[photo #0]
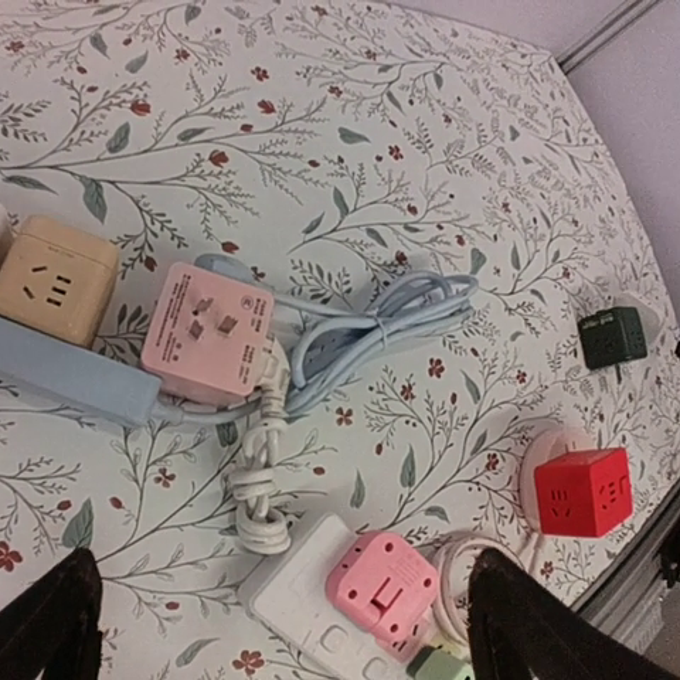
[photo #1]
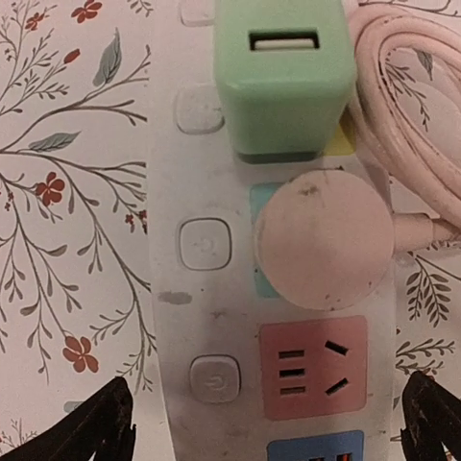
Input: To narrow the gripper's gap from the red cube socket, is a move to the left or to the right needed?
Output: Right
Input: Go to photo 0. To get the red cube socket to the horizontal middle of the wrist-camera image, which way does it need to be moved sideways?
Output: Left
